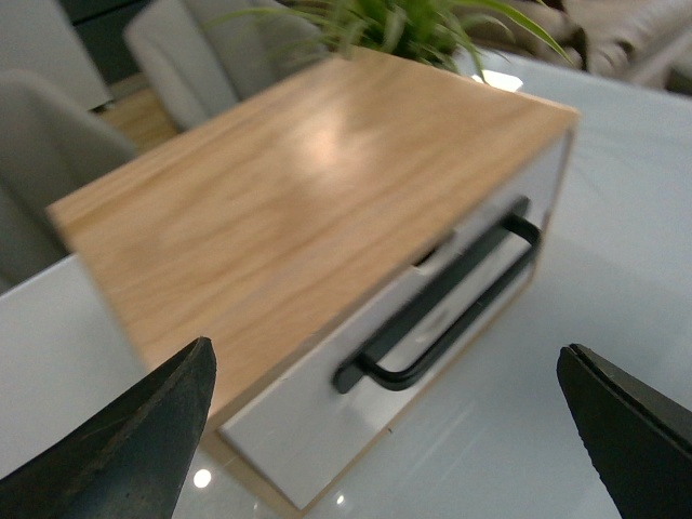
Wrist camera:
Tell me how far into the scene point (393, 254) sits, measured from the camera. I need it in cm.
25.6cm.
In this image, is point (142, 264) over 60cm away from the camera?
Nope.
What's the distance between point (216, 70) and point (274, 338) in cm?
97.1cm.
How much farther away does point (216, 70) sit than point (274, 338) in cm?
78.9cm.
